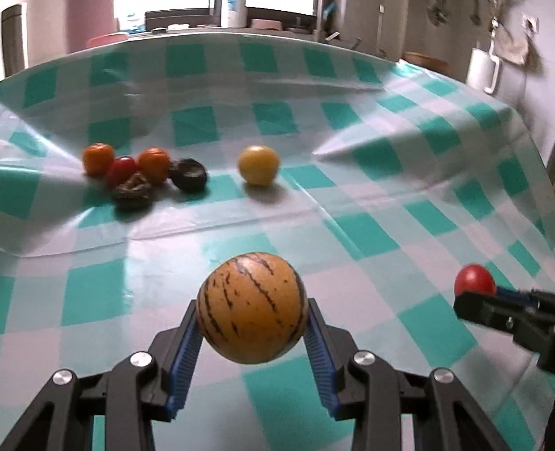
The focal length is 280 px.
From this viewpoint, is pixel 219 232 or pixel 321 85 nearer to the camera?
pixel 219 232

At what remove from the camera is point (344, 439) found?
10.9 cm

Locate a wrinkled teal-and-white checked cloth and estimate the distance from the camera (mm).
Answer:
(344,223), 260 mm

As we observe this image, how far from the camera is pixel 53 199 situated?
0.661ft

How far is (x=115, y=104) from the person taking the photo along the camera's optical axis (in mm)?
289

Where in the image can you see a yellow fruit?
(259,164)

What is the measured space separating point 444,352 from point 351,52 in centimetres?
52.5

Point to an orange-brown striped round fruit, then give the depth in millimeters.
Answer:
(251, 308), 90 millimeters

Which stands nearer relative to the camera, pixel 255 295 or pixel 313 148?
pixel 255 295

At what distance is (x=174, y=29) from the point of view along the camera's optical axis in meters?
0.757

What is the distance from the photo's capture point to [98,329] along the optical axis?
0.140 meters

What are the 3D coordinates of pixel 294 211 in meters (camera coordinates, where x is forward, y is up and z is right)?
(0.265, 0.013, 0.017)

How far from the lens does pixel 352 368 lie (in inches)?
2.90

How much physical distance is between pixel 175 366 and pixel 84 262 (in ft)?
0.546

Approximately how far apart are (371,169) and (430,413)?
33.3 cm

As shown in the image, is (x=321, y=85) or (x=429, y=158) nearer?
(x=429, y=158)

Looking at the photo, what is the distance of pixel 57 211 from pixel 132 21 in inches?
37.67

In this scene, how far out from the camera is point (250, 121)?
359 millimetres

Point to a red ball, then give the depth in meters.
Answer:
(474, 279), 0.133 meters

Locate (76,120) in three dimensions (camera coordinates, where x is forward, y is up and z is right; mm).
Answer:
(268, 142, -256)

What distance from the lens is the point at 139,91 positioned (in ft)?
0.995

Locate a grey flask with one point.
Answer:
(13, 36)
